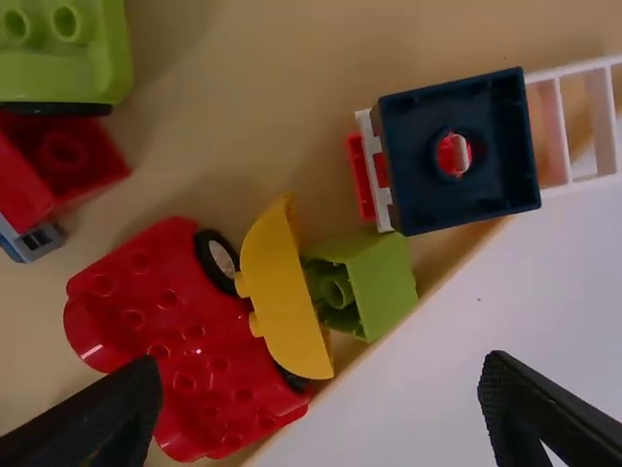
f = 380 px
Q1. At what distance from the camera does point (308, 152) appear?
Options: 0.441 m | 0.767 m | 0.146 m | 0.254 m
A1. 0.146 m

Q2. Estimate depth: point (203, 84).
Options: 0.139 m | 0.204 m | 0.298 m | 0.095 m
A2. 0.139 m

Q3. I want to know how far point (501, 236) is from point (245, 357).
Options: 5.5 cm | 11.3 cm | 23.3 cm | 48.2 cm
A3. 11.3 cm

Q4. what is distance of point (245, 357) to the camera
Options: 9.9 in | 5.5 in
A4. 5.5 in

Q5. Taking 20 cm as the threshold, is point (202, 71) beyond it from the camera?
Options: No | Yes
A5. No

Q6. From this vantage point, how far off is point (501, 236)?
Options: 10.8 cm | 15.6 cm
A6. 15.6 cm

